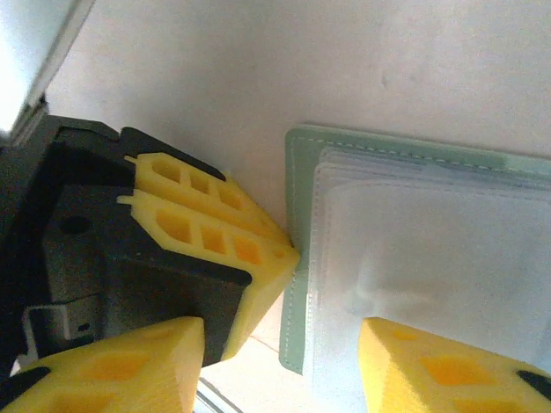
Under 200mm from the camera, the spot at <494, 335>? Yes or no?
yes
30mm: is the spot at <468, 17> farther than that from the camera? Yes or no?
yes
Tell me the distance from the viewpoint to the spot at <451, 42>. I need it in millimeters. No need to be exact.
approximately 79mm
Is the spot at <112, 36> further away from the camera than the spot at <117, 191>? Yes or no?
yes
